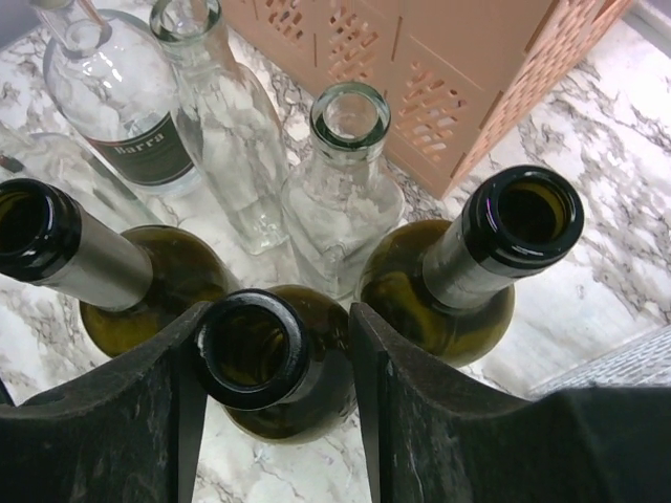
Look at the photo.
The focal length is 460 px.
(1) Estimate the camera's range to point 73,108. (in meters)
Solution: The camera is 0.303 meters from point 73,108.
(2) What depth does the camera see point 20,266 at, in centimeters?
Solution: Depth: 11.7 centimeters.
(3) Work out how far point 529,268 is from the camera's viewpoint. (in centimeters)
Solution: Approximately 12.5 centimeters.
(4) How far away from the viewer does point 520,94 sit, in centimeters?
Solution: Its depth is about 34.4 centimeters.
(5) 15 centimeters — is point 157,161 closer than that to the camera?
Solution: no
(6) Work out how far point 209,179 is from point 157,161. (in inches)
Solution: Roughly 4.9 inches.
